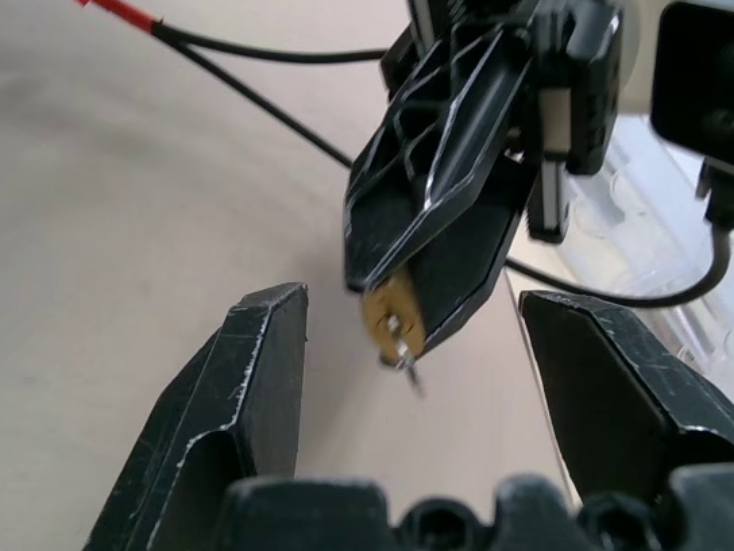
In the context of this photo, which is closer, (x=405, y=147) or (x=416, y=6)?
(x=405, y=147)

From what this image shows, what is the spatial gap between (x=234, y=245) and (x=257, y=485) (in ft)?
0.672

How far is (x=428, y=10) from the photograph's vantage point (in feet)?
0.450

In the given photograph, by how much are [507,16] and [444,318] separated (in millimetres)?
76

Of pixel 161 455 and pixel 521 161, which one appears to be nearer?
pixel 161 455

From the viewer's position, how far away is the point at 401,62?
6.30 inches

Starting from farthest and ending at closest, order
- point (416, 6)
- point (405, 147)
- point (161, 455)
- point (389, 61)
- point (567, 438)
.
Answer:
point (389, 61), point (416, 6), point (405, 147), point (567, 438), point (161, 455)

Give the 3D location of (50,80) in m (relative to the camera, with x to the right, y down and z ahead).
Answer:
(-0.138, -0.085, 0.233)

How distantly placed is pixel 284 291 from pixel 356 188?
0.027 meters

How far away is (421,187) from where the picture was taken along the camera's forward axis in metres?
0.104

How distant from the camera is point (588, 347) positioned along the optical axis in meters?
0.079

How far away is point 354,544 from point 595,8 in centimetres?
13.7

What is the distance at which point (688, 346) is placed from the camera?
428 millimetres

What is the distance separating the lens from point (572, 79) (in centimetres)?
12.5

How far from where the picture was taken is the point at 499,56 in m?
0.124

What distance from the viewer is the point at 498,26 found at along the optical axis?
0.414 feet

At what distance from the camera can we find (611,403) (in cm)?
7.3

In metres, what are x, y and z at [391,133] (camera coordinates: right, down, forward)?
(0.006, -0.031, 0.116)

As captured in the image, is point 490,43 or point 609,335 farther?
point 490,43

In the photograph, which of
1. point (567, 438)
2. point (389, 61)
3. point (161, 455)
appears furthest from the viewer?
point (389, 61)

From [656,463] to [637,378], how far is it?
0.010 m

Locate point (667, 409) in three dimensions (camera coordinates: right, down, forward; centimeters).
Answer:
(3.6, 1.6, 6.3)

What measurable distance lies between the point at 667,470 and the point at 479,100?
0.084 metres
